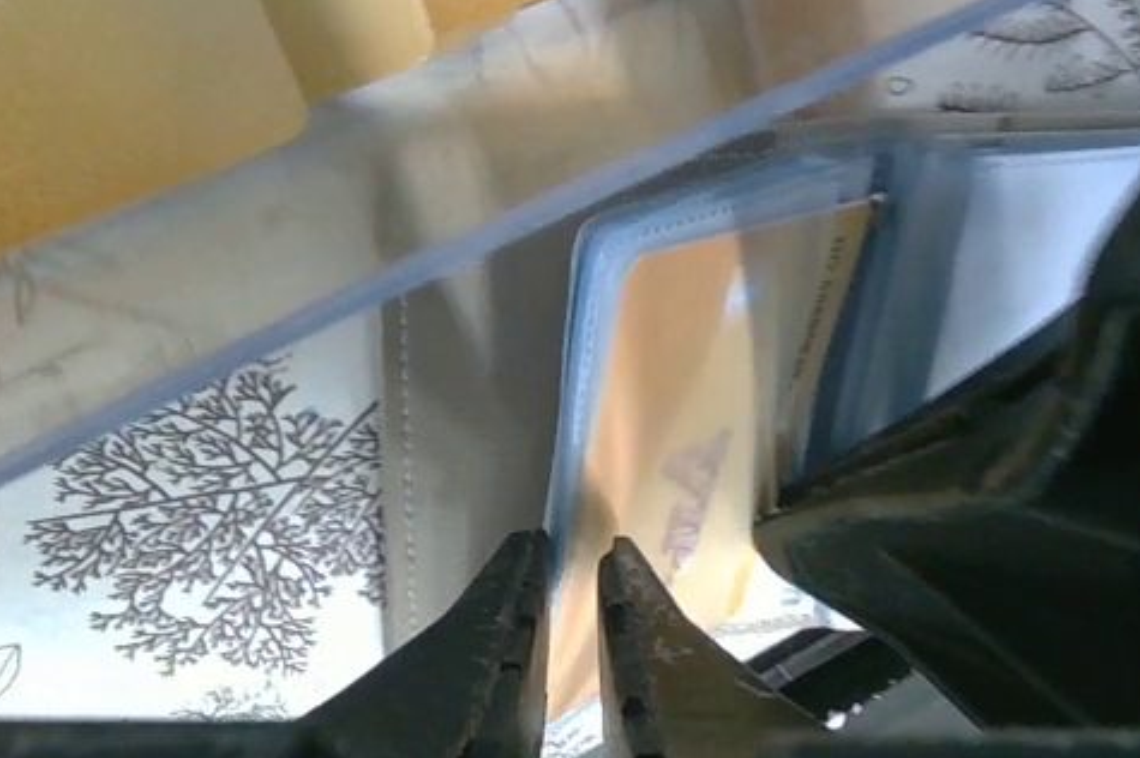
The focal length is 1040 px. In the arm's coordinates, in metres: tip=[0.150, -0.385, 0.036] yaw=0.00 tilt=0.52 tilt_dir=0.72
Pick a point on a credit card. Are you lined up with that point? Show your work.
Credit card: pixel (680, 452)
Where the gripper would land: (511, 467)
Offset right in the image ≈ 0.027 m
Offset up in the image ≈ 0.002 m
Image right, in the arm's axes = (cos(yaw), sin(yaw)) = (cos(0.00), sin(0.00)) = (1.000, 0.000)
Image up, in the arm's axes = (-sin(yaw), cos(yaw)) = (0.000, 1.000)
Move = offset right × image right + offset up × image up = 0.027 × (1.000, 0.000) + 0.002 × (0.000, 1.000) = (0.027, 0.002) m
New position = tip + move = (0.150, -0.385) + (0.027, 0.002) = (0.177, -0.383) m
Distance to move = √(0.027² + 0.002²) = 0.027 m
Lined up (within 0.02 m)? 0.027 ≥ 0.02, so no
